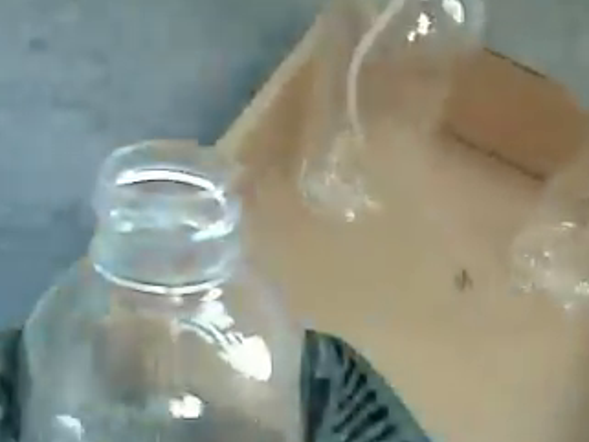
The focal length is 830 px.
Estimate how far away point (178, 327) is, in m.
0.106
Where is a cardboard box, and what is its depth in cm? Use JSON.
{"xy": [582, 431], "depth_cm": 25.2}
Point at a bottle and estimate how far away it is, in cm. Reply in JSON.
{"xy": [162, 428], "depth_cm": 10.7}
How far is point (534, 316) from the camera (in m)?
0.273
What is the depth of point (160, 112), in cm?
31.2
